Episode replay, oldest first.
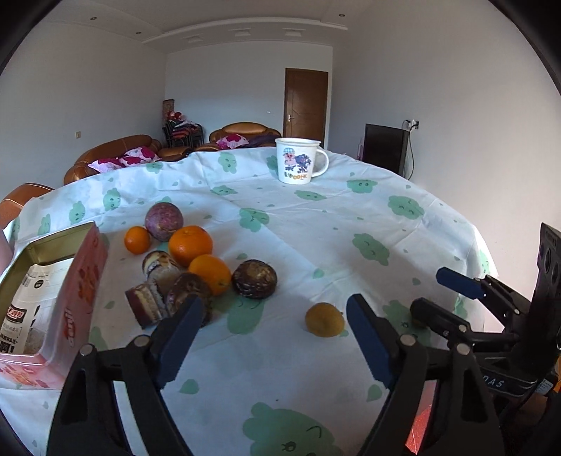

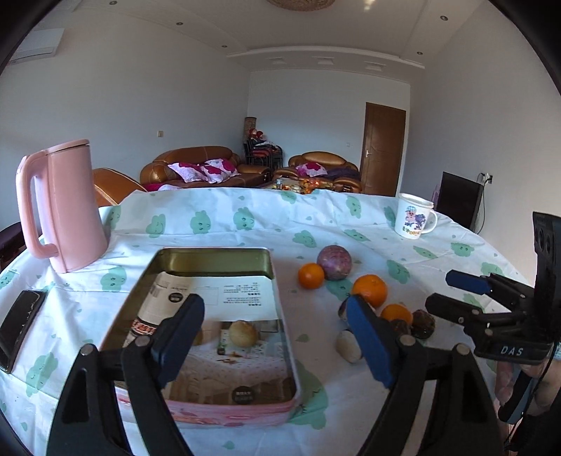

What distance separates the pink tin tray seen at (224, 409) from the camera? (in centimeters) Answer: 9.2 cm.
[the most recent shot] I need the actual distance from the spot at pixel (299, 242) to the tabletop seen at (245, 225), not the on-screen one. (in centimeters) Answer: 12.1 cm.
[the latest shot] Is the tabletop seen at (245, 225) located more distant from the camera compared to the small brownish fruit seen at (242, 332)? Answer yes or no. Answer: Yes.
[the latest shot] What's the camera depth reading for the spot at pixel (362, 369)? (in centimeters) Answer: 16.2 cm.
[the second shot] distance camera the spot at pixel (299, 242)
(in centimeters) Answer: 40.3 cm.
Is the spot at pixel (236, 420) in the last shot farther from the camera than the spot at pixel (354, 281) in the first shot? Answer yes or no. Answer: No.
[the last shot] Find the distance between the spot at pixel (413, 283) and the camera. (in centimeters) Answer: 27.9 cm.
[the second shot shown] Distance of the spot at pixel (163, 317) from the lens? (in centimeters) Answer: 20.3 cm.
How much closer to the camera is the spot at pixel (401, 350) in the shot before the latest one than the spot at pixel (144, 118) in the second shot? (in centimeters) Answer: 196.9 cm.
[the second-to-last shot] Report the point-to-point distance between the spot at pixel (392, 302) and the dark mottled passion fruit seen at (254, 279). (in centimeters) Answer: 13.2 cm.
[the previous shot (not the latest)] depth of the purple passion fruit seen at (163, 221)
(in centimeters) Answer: 22.9 cm.
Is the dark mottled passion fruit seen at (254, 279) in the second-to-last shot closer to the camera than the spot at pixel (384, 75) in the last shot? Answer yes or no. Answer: Yes.
